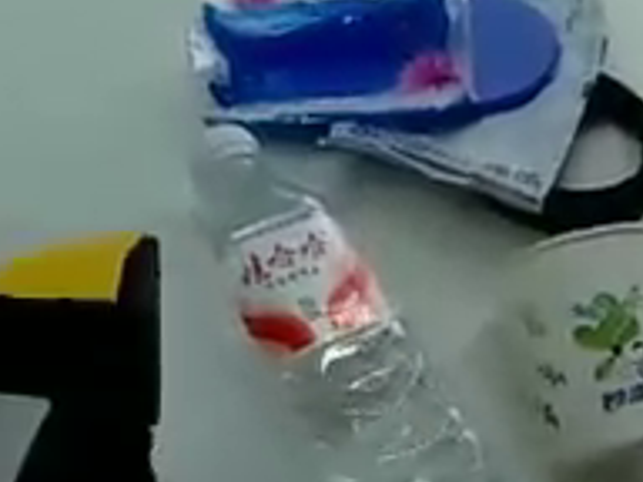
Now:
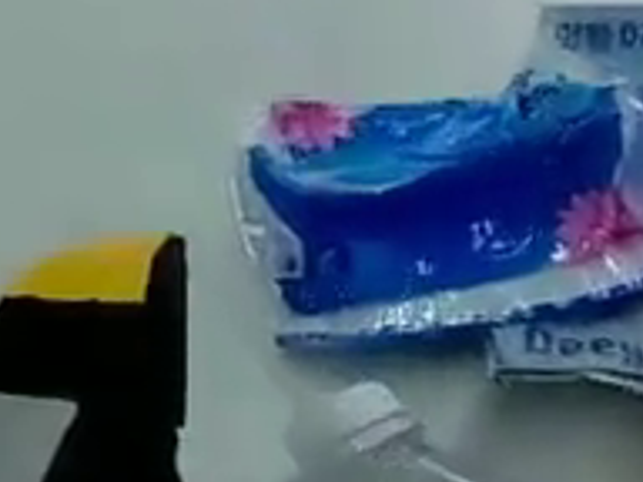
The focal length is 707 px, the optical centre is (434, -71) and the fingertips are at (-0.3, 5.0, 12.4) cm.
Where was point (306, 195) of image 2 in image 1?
[237, 36]
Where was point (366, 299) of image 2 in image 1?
[267, 101]
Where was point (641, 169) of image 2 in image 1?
[458, 36]
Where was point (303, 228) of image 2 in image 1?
[232, 56]
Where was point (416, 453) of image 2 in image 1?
[251, 163]
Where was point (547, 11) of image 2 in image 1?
out of view
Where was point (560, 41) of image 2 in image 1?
out of view
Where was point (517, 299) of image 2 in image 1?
[361, 107]
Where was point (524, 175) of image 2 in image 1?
[382, 33]
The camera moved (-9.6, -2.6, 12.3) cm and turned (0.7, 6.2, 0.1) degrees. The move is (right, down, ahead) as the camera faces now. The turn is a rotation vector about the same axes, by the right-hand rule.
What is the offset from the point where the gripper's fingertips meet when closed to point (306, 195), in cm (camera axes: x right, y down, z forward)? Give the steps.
In image 1: (237, 36)
Lens distortion: significant, but it mostly cancels in the depth
Without the rotation = (237, 36) rotated by (-0.7, -6.2, -0.1) degrees = (151, 49)
Disparity in x = 151 - 306 = -155 px
Pixels from centre = 151 - 434 = -283 px
Depth = (focal length · move right - pixels from centre · move ahead) / disparity = (707 · (-9.6) - (-283) · 12.3) / (-155) = (-6787.2 - (-3480.9)) / (-155) = -3306.3 / (-155) = 21.3 cm
Right of the camera ≈ -4.1 cm
Down from the camera ≈ 8.6 cm
Offset = (right, down, depth) - fingertips = (-4.1, 8.6, 21.3) - (-0.3, 5.0, 12.4) = (-3.8, 3.6, 8.9) cm
Would the fingertips close on that exact spot? no
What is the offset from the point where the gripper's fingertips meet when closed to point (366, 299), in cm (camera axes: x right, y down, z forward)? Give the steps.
In image 1: (267, 101)
Lens distortion: significant, but it mostly cancels in the depth
Without the rotation = (267, 101) rotated by (-0.7, -6.2, -0.1) degrees = (183, 116)
Disparity in x = 183 - 366 = -183 px
Pixels from centre = 183 - 434 = -251 px
Depth = (focal length · move right - pixels from centre · move ahead) / disparity = (707 · (-9.6) - (-251) · 12.3) / (-183) = (-6787.2 - (-3087.3)) / (-183) = -3699.9 / (-183) = 20.2 cm
Right of the camera ≈ -2.1 cm
Down from the camera ≈ 11.8 cm
Offset = (right, down, depth) - fingertips = (-2.1, 11.8, 20.2) - (-0.3, 5.0, 12.4) = (-1.8, 6.8, 7.8) cm
Would the fingertips close on that exact spot? no
